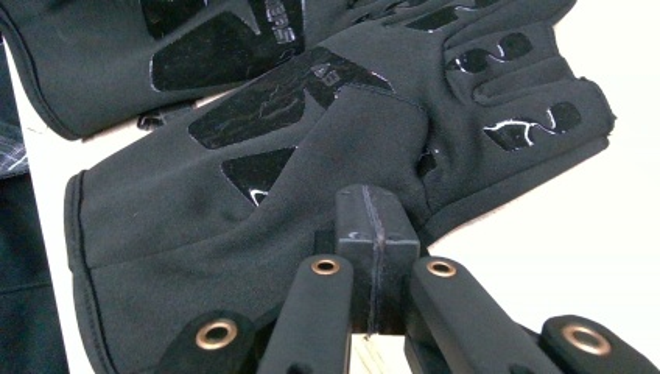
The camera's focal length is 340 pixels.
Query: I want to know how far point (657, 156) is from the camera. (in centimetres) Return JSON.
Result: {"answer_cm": 14.4}
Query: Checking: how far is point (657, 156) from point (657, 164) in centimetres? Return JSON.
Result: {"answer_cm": 0.4}
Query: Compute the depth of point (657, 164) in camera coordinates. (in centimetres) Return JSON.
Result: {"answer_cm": 14.2}
